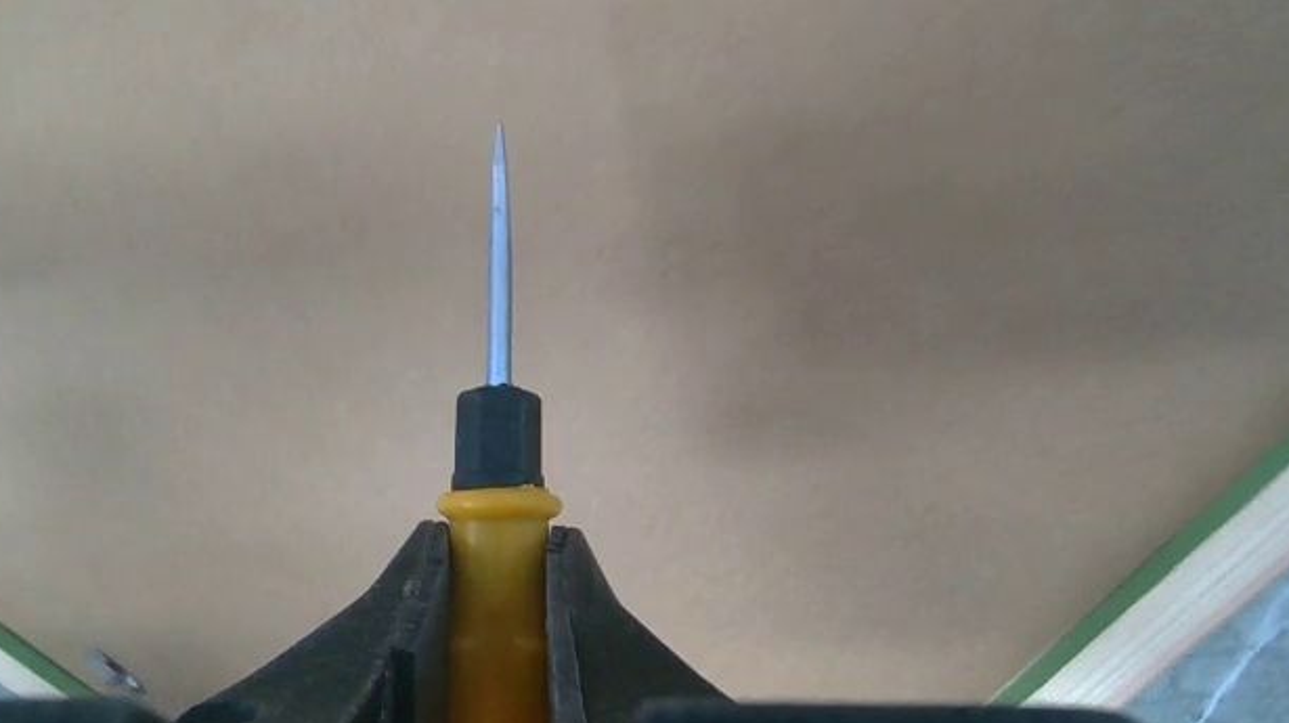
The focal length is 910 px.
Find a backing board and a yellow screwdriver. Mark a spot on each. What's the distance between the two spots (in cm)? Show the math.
Backing board: pixel (891, 246), depth ≈ 19.2 cm
Yellow screwdriver: pixel (497, 646), depth ≈ 12.0 cm
Difference in the image plane ≈ 10.5 cm
Depth difference = 19.2 - 12.0 = 7.2 cm
Distance = √(difference in the image plane² + depth difference²) = √(10.5² + 7.2²) = 12.7 cm
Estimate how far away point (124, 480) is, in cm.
27.8
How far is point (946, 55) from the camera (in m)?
0.177
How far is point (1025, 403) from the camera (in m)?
0.195
